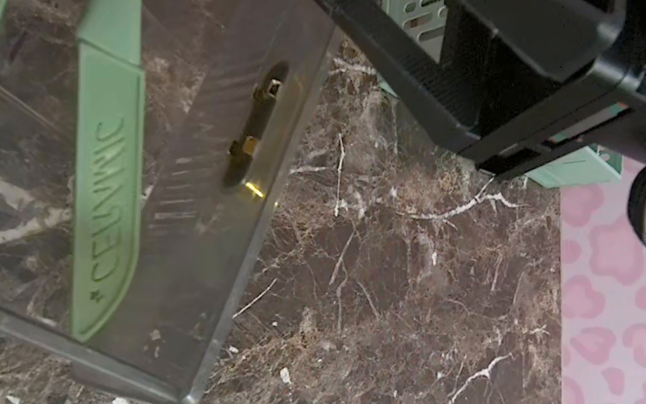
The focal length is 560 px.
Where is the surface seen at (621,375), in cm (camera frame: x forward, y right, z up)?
(72.6, 42.3, -22.8)

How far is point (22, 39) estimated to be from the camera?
0.278 metres

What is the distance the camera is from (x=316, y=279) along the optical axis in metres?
0.390

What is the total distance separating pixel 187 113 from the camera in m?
0.330

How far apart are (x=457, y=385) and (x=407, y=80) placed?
40.5cm

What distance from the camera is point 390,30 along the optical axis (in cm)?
16.7

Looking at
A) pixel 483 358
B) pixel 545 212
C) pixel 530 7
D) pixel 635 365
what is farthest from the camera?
pixel 635 365

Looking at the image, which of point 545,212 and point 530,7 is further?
point 545,212

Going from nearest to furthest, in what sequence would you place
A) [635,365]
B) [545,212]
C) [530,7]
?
[530,7] → [545,212] → [635,365]

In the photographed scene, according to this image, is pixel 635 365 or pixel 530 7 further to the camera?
pixel 635 365

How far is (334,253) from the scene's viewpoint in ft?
1.322

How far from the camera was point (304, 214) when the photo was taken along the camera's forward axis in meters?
0.387

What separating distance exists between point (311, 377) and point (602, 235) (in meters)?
0.552

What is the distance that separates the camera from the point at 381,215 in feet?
1.455

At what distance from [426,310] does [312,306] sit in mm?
138

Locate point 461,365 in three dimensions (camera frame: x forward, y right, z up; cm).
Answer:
(51.3, 13.4, -14.8)

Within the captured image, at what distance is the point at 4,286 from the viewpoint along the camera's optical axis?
0.858 ft

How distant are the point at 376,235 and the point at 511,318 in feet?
0.798

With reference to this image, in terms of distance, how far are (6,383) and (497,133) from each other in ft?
0.759

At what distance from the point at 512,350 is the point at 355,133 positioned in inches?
12.35

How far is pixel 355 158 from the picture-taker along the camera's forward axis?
0.426 meters

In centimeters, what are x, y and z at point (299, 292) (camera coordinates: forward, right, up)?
(37.8, -1.4, -5.8)

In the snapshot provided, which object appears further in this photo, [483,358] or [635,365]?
[635,365]
